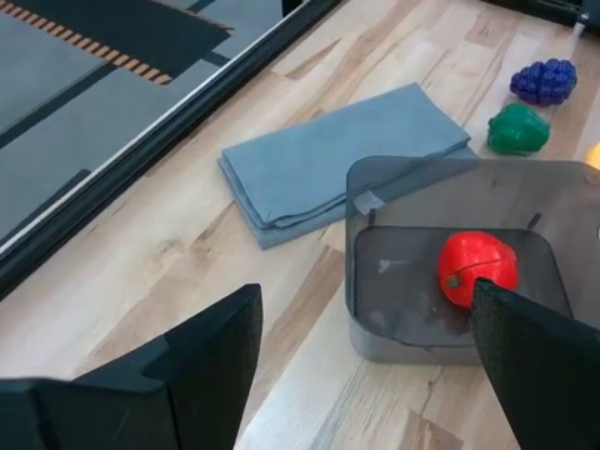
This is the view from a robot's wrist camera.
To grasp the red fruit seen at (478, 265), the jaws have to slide right.
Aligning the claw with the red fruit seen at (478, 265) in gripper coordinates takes 99 mm right and 69 mm down.
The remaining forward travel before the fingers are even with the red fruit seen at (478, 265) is 170 mm.
